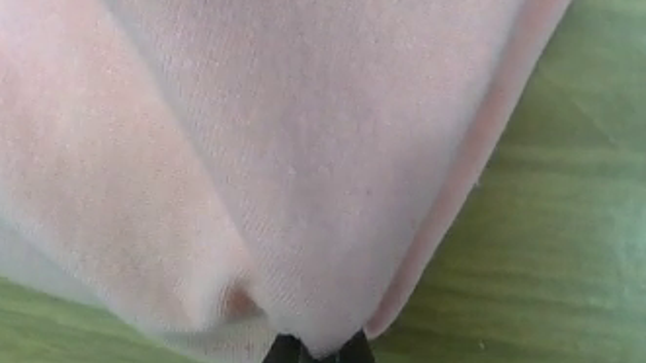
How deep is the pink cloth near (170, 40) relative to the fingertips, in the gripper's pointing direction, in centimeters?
3.4 centimeters
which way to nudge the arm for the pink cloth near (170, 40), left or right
left
